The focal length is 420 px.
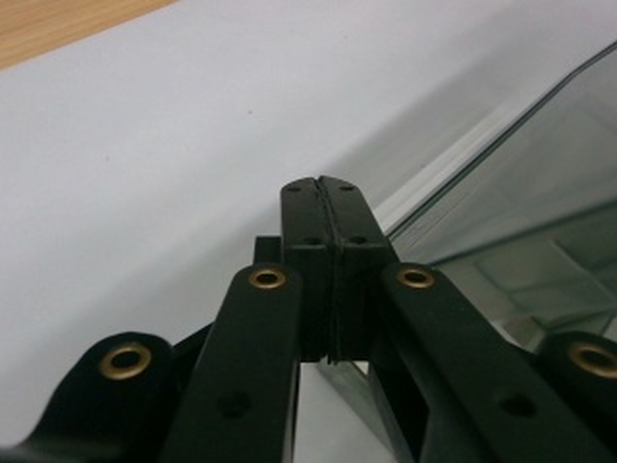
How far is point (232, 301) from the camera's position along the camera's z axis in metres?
0.072

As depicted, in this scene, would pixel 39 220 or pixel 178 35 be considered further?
pixel 178 35

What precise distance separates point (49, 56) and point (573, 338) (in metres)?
0.258

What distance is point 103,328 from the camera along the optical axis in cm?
16.1

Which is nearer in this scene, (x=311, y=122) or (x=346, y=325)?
(x=346, y=325)

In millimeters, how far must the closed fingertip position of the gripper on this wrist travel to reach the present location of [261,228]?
89

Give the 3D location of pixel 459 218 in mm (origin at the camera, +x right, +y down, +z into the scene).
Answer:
(78, -7, 222)

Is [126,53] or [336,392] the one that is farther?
[126,53]

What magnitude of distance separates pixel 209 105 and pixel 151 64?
42 mm

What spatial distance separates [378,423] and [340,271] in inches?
4.07

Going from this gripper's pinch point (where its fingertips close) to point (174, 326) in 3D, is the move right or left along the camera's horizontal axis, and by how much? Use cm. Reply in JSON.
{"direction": "left", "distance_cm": 5.9}

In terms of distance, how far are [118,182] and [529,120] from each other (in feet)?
0.810

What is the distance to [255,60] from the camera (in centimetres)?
24.5

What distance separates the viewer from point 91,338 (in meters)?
0.158

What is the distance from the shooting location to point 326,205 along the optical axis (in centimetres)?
10.6

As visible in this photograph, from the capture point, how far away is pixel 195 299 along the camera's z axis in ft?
0.572

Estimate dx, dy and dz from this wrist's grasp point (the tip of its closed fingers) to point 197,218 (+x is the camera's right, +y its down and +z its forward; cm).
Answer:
(-5.6, -0.8, 7.9)

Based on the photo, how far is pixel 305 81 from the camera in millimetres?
246

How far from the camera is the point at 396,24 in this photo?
0.949 feet

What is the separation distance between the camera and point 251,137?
0.716 ft

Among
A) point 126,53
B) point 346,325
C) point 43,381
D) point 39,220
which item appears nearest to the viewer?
point 346,325

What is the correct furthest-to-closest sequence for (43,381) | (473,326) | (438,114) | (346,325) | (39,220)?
1. (438,114)
2. (39,220)
3. (43,381)
4. (346,325)
5. (473,326)

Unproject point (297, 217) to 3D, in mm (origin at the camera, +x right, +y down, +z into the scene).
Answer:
(-3, -3, 99)

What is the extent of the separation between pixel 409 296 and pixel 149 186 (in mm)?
155

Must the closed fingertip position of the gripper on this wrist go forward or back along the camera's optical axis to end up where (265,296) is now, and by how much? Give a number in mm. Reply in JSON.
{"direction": "back", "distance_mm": 38}

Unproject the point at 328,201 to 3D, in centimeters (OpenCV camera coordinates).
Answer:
(0.5, -0.8, 10.8)

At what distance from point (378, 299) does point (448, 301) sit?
1.2 centimetres
